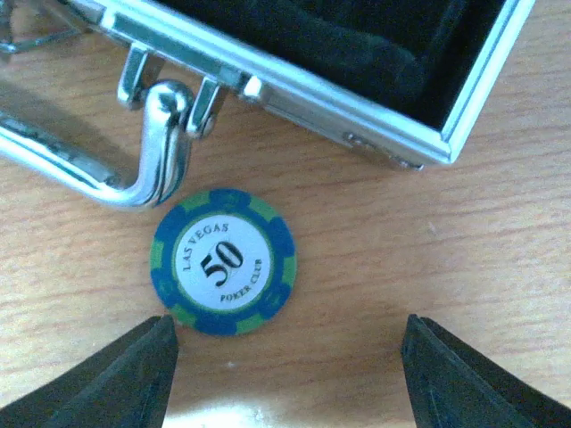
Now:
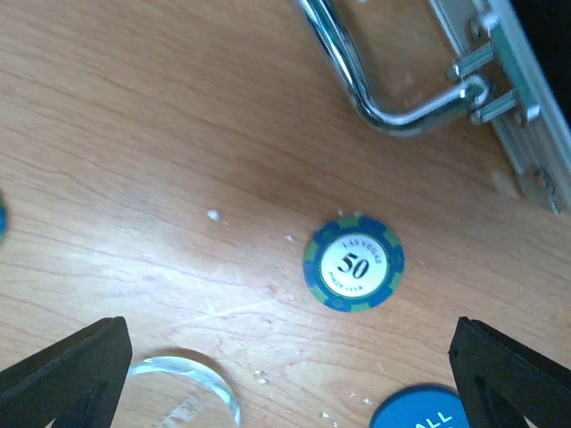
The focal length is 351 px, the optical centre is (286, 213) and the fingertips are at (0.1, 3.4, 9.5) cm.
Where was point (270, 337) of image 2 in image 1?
out of view
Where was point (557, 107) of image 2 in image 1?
[276, 62]
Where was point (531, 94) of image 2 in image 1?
[229, 67]
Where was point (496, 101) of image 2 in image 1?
[199, 99]
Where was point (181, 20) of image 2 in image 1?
out of view
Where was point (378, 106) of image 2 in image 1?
[124, 184]
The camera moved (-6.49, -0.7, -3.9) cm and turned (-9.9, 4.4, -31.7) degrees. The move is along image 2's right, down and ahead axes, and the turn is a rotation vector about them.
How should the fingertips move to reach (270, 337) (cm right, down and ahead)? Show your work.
In image 1: out of view, so can't triangulate
Estimated depth ≈ 14.6 cm
Right of the camera = (x − centre x) × depth / focal length = (270 − 286) × 14.6 / 351 = -0.7 cm
Down from the camera = (y − centre y) × depth / focal length = (337 − 213) × 14.6 / 351 = 5.2 cm
Offset = (right, down, depth) − fingertips = (-0.7, 5.2, 14.6) − (0.1, 3.4, 9.5) = (-0.8, 1.8, 5.1) cm
If I closed now, would that point be between the fingertips? no
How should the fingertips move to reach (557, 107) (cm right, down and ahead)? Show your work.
In image 1: (276, 62)
Lens distortion: small
Corrected for the turn = (276, 62) rotated by (9.9, -4.4, 31.7) degrees = (354, -1)
Disparity in x = 354 − 557 = -203 px
Pixels from centre = 354 − 286 = 68 px
Depth = (focal length × move right − pixels from centre × move ahead) / disparity = (351 × (-6.49) − 68 × (-3.9)) / (-203) = (-2277.99 − (-265.2)) / (-203) = -2012.79 / (-203) = 9.9 cm
Right of the camera ≈ 7.8 cm
Down from the camera ≈ -3.1 cm
Offset = (right, down, depth) − fingertips = (7.8, -3.1, 9.9) − (0.1, 3.4, 9.5) = (7.7, -6.5, 0.4) cm
If I closed now, would that point be between the fingertips? no
